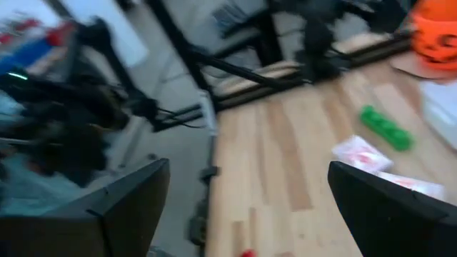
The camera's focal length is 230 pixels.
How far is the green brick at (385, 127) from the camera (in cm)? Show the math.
Actual size ≈ 12.2 cm
Opposite edges: (362, 109), (410, 147)
Size in the image = √((410 - 362)² + (147 - 109)²) = 61 px
Distance = focal length × actual size / size in the image = 230 × 12.2 / 61 = 46.0 cm
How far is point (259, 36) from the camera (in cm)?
104.0
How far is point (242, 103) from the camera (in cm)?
79.7
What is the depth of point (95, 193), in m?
0.07
